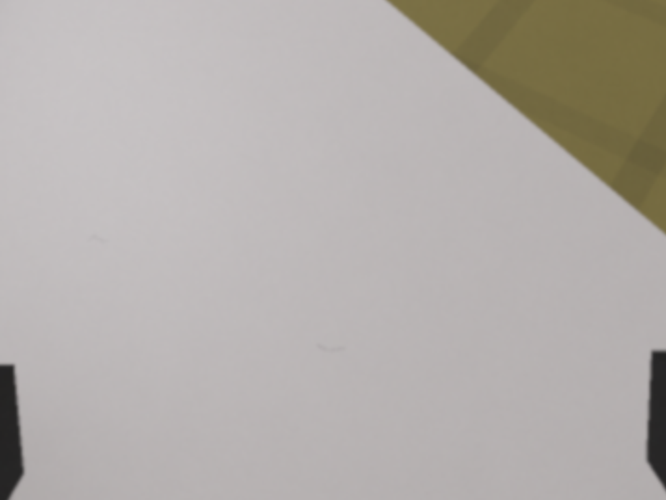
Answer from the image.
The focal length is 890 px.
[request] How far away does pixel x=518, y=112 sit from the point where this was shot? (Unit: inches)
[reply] 9.6
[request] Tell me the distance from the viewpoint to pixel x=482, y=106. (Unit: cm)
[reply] 24.5
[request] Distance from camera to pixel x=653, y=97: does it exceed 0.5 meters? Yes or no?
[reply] No.
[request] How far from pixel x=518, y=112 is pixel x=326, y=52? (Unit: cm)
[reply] 5.8
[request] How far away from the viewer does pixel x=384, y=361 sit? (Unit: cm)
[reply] 20.0
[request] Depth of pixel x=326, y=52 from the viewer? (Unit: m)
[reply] 0.255
